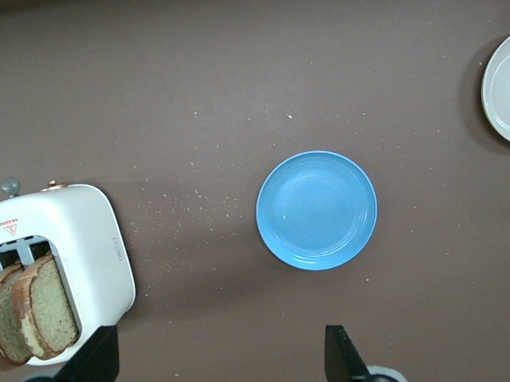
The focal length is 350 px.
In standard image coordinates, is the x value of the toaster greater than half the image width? no
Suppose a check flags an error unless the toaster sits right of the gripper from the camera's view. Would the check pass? no
